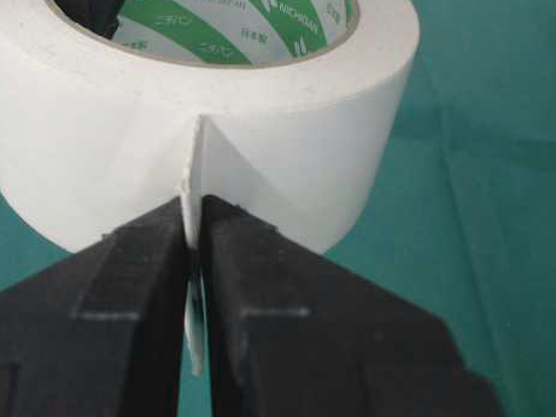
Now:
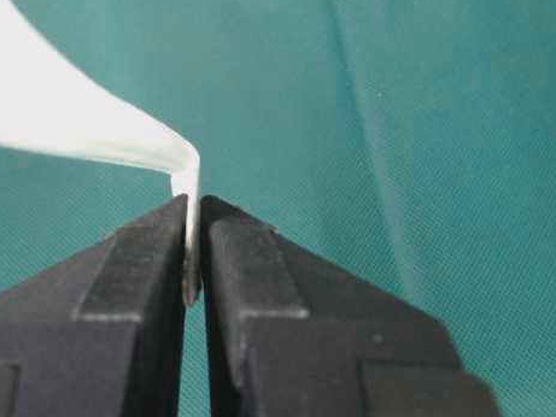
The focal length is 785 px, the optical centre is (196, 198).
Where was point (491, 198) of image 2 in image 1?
out of view
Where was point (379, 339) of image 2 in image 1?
on the gripper
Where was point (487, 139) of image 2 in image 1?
out of view
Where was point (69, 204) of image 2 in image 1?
hidden
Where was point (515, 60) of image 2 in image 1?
out of view
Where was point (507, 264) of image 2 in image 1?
out of view
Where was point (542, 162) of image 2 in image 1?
out of view
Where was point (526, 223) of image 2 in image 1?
out of view
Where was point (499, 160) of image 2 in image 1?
out of view
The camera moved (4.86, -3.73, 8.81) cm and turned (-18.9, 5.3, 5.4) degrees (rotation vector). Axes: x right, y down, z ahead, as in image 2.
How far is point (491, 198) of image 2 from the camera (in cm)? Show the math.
Same point in image 1: out of view, so can't triangulate
Depth ≈ 28.3 cm
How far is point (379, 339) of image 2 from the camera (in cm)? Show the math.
Same point in image 1: it moves with the camera, so can't triangulate
Depth ≈ 8.2 cm
